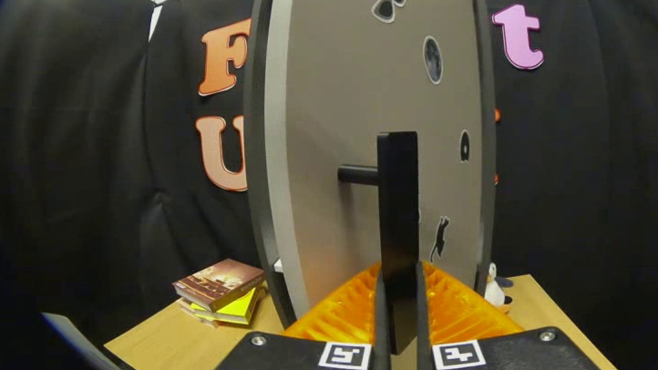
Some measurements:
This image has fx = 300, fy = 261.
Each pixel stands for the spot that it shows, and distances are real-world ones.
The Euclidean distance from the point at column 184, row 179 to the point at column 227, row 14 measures 29 inches.
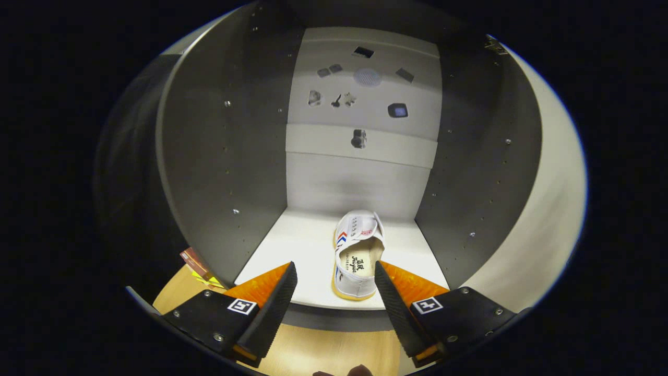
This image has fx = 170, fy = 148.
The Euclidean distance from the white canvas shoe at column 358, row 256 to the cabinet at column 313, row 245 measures 3 inches.
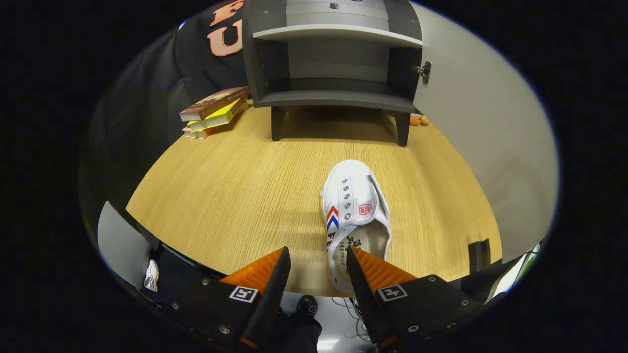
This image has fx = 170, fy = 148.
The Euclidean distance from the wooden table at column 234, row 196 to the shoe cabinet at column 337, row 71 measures 21 inches.
